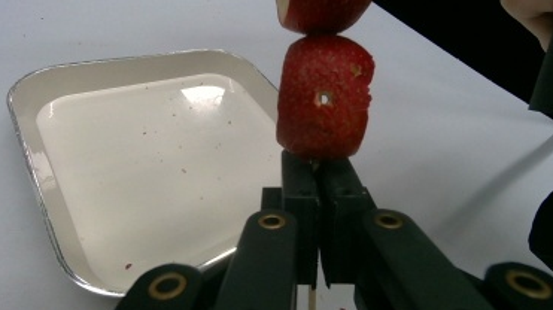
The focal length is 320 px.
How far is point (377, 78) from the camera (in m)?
0.331
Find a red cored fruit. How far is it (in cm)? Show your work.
Position in the image: (324, 100)
Opposite edges: (318, 158), (330, 36)
Apparent span = √((330 - 318)² + (158 - 36)²) = 123 px
Actual span ≈ 3.1 cm
Depth = focal length · actual span / apparent span = 320 · 3.1 / 123 = 8.1 cm
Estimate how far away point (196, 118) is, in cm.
21.2
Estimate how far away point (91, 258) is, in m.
0.137
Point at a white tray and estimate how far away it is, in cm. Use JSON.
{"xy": [146, 130], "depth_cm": 19.4}
